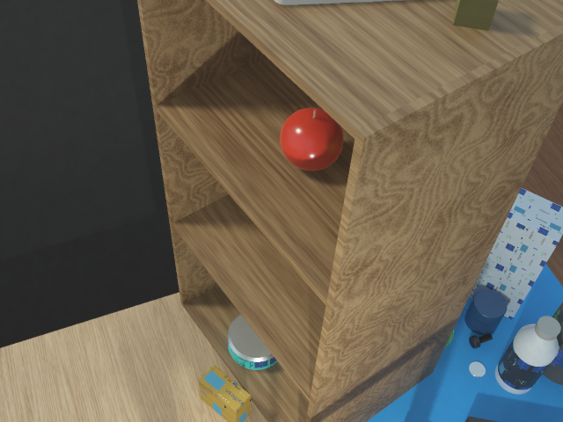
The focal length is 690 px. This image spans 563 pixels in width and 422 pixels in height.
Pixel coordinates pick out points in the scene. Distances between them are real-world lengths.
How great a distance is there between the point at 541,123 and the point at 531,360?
0.441 metres

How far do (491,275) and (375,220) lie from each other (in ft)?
1.897

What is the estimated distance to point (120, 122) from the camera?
1.151m

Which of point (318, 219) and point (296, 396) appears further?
point (296, 396)

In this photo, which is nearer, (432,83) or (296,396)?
(432,83)

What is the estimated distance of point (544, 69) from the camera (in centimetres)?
53.2

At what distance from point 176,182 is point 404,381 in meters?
0.413

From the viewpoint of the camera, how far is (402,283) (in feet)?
2.188

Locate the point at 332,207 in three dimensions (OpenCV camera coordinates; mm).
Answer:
(49, -4, 667)

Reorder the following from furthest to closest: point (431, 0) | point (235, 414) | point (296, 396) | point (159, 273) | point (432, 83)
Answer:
point (159, 273) → point (296, 396) → point (235, 414) → point (431, 0) → point (432, 83)

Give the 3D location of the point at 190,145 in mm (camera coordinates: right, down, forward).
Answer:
(-94, -68, 711)

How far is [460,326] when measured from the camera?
3.526ft

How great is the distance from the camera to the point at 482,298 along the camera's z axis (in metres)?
1.045

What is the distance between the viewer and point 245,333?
1.004m

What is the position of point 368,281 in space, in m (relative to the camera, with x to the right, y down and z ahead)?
(0.076, 0.062, 0.607)

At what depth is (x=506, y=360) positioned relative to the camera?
98.2 cm

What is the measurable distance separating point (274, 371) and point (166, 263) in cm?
56.3

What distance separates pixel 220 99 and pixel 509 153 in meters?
0.314

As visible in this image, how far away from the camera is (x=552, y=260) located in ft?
6.608

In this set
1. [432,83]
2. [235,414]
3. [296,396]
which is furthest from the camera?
[296,396]

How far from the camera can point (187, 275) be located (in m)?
1.020

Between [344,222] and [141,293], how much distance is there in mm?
1119
